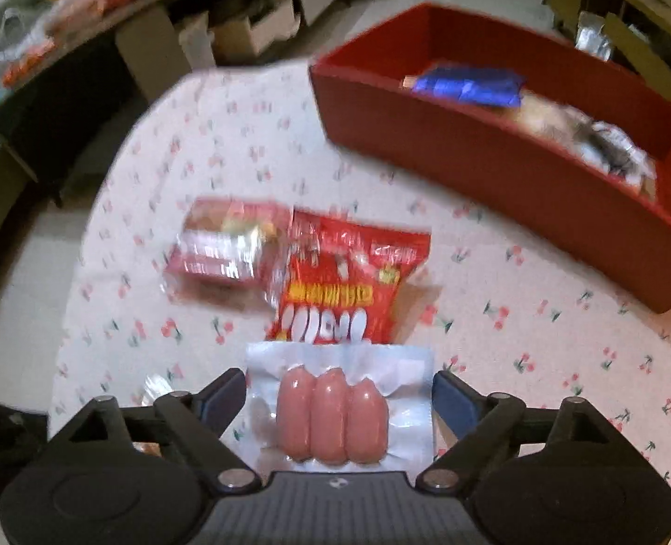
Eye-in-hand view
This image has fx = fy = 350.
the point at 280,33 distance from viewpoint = 755 millimeters
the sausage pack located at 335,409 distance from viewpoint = 147 millimeters
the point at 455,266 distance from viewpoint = 194 millimeters
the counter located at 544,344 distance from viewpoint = 162 millimeters
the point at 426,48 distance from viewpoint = 293 millimeters
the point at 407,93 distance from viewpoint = 175 millimeters
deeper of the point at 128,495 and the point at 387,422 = the point at 387,422
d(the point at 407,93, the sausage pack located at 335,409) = 170 millimeters
